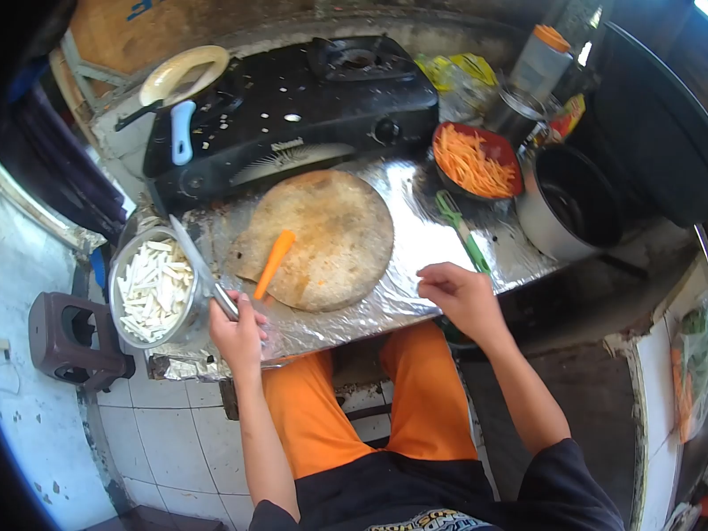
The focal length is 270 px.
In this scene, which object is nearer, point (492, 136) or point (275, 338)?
point (275, 338)

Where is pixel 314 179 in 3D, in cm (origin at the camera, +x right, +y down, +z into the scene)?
(-7.1, -14.9, 45.4)

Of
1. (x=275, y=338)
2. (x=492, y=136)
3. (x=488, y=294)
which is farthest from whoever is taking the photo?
(x=492, y=136)

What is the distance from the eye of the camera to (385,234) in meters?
0.423

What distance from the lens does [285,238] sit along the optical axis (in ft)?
1.341

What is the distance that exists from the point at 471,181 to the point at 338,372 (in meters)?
0.759

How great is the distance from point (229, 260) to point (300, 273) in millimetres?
130

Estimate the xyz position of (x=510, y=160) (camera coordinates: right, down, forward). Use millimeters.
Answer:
(304, -211, 442)

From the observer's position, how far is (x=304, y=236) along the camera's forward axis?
426mm

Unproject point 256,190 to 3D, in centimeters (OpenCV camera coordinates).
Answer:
(-18.7, -14.1, 47.7)

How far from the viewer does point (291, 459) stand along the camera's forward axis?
0.355m

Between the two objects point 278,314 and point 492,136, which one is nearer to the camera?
point 278,314

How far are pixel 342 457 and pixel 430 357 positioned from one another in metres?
0.238

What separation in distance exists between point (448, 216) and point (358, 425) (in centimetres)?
82.6

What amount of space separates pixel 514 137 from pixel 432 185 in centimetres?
27.7

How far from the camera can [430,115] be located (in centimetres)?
44.3

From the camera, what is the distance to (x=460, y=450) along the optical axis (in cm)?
34.6

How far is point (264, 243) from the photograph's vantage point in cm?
42.1

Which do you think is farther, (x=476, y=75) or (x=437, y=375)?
(x=476, y=75)

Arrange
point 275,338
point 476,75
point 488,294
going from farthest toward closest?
1. point 476,75
2. point 275,338
3. point 488,294

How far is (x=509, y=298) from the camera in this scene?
1054mm

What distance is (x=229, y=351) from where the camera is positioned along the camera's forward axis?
319 mm

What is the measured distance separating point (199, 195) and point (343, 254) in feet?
0.933
